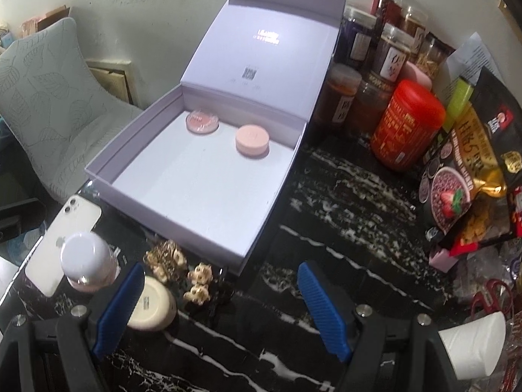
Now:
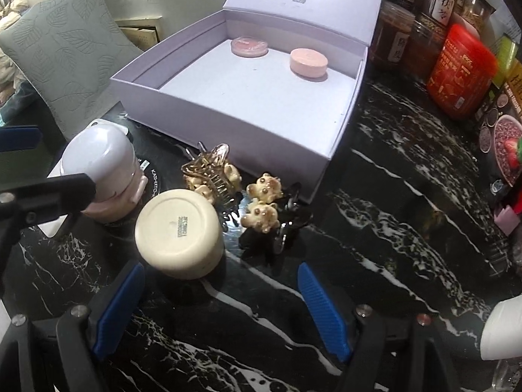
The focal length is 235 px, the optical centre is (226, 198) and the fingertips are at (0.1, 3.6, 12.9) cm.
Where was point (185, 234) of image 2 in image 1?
[148, 308]
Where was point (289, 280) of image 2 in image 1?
[224, 330]
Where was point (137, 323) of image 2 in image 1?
[121, 360]
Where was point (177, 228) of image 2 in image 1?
[143, 304]
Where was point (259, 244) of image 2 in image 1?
[199, 309]
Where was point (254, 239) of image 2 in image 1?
[195, 306]
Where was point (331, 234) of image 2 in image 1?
[256, 297]
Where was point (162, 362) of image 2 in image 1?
[141, 385]
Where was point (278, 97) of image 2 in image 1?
[221, 181]
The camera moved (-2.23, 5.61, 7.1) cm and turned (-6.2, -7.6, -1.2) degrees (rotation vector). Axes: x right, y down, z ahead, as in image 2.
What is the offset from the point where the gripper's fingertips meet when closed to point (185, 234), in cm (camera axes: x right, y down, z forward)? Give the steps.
Match in image 1: (148, 308)
Lens distortion: too large to triangulate
Depth ~ 13.4 cm
Right of the camera = (x - centre x) * depth / focal length = (185 - 226) * 13.4 / 235 = -2.3 cm
Down from the camera = (y - centre y) * depth / focal length = (234 - 198) * 13.4 / 235 = 2.1 cm
From the fingertips = (right, down, depth) - fingertips = (-2.3, 2.1, 13.4) - (0.1, 3.6, 12.9) = (-2.4, -1.5, 0.5) cm
Between the fingers? maybe
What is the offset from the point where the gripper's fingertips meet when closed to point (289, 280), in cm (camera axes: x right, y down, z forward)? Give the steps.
Match in image 1: (224, 330)
Lens distortion: too large to triangulate
Depth ~ 16.2 cm
Right of the camera ~ 4.7 cm
Down from the camera ~ 6.1 cm
From the fingertips = (right, down, depth) - fingertips = (4.7, 6.1, 16.2) - (0.1, 3.6, 12.9) = (4.6, 2.5, 3.3) cm
Between the fingers? no
